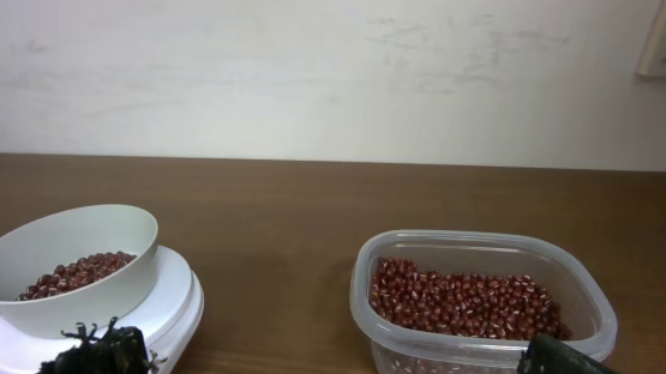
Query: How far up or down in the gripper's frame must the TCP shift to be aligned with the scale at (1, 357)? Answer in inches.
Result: Move 5 in down.
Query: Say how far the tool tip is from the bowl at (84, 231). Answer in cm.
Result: The gap is 32 cm.
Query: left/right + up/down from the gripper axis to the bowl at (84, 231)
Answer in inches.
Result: It's 9 in to the left and 3 in down.
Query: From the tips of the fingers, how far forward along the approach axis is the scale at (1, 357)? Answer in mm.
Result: Roughly 119 mm.
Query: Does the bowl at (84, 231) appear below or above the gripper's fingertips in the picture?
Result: In the picture, the bowl at (84, 231) is above the gripper's fingertips.
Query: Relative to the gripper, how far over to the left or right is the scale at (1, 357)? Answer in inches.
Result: Approximately 9 in to the left.
